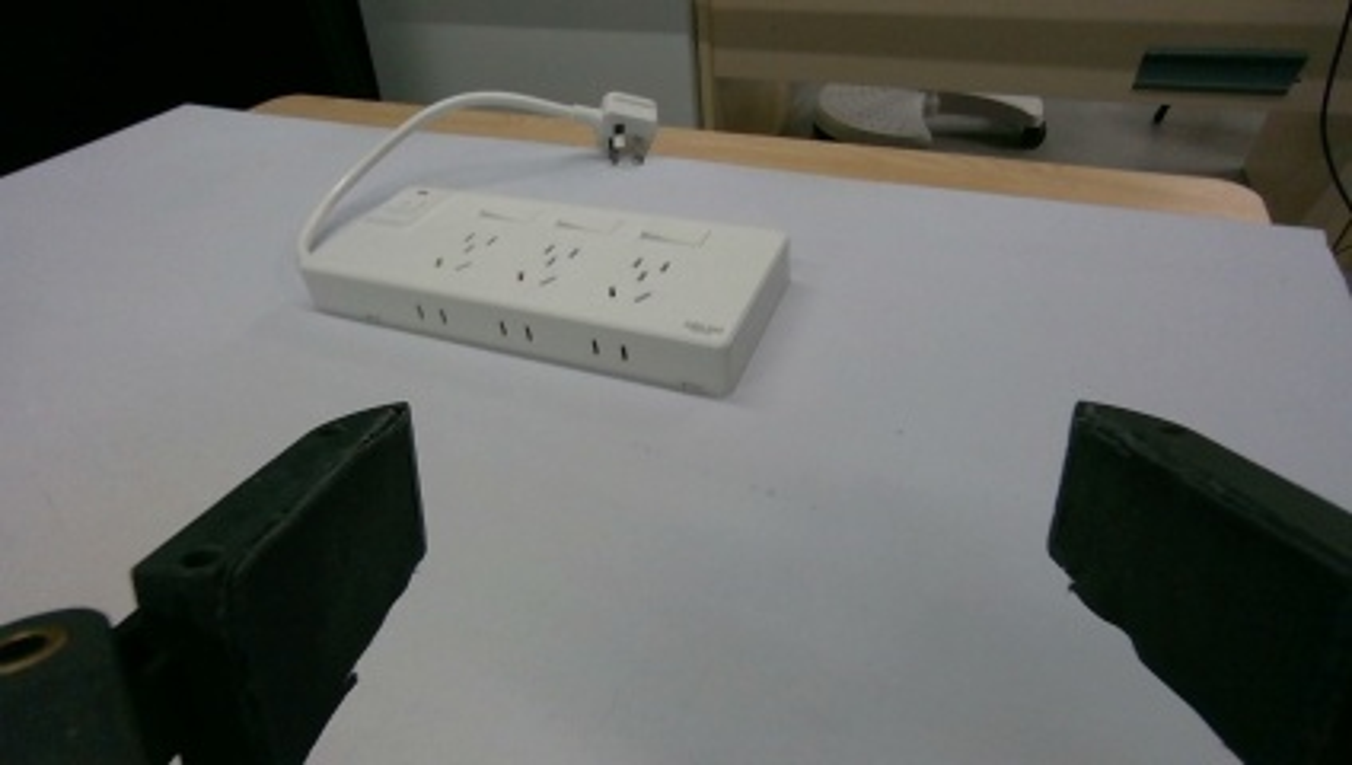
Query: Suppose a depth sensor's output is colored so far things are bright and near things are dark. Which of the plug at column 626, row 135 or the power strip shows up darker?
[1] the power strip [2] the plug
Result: [1] the power strip
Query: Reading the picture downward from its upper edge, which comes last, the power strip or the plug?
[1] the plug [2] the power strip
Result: [2] the power strip
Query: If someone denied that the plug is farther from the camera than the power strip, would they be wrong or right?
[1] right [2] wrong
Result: [2] wrong
